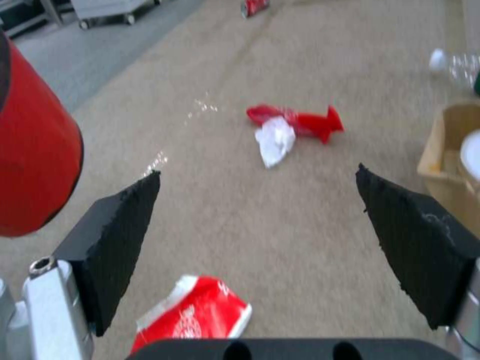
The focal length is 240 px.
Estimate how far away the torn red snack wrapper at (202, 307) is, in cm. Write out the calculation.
Real size ≈ 13.2 cm
Opposite edges: (142, 316), (243, 301)
Apparent size = √((243 - 142)² + (316 - 301)²) = 102 px
Depth = focal length × real size / apparent size = 240 × 13.2 / 102 = 31.1 cm
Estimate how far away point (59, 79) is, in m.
1.189
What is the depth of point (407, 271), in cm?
8.9
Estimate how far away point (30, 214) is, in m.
0.349
